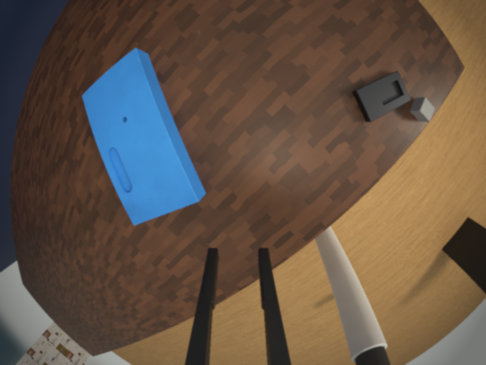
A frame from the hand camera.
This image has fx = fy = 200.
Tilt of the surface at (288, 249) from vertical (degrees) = 90
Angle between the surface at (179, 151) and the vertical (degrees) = 1
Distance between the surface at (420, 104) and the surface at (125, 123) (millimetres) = 330
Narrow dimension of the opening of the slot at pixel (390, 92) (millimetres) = 18
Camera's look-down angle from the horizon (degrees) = 73
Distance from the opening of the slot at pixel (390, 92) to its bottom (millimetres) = 5
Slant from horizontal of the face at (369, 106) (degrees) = 1
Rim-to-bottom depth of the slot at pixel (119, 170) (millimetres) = 6
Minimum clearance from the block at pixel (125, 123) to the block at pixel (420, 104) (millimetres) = 264
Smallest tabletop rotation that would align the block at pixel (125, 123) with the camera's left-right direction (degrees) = 67
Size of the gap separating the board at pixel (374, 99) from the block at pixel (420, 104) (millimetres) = 11
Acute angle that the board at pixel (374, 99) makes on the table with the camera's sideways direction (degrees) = 30
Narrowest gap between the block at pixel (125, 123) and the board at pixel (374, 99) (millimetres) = 192
